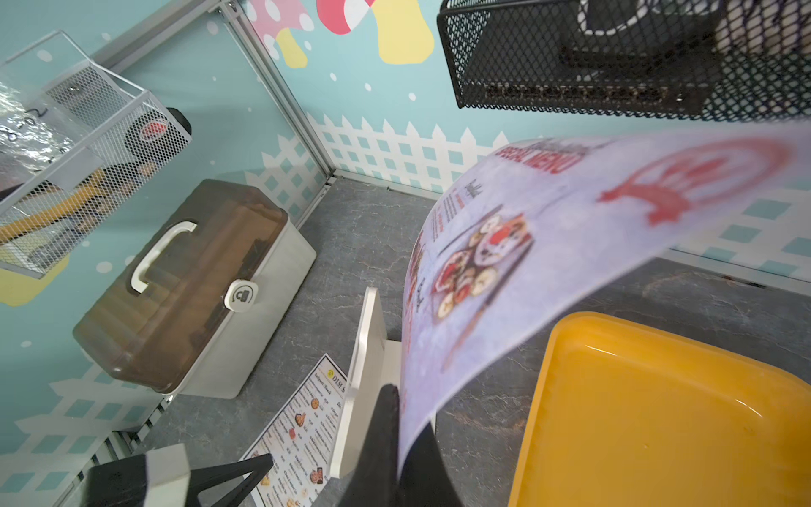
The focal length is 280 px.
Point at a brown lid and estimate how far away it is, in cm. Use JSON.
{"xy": [145, 331], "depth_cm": 38.8}
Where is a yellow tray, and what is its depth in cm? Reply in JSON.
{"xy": [663, 421], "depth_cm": 34.8}
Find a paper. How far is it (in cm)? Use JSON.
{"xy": [297, 437], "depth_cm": 46.6}
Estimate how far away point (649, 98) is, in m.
0.194
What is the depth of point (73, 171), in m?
0.338
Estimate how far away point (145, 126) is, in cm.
38.1
